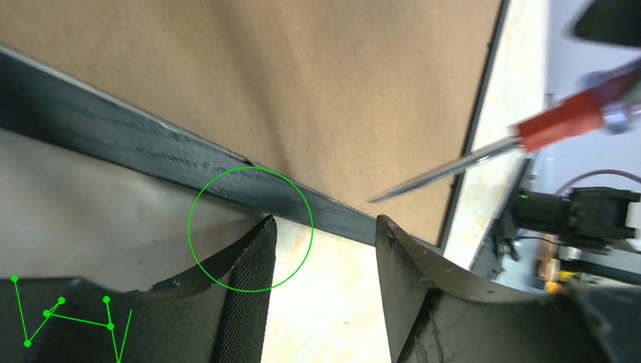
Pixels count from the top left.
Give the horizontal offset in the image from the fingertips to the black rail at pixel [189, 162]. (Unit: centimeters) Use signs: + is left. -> 5
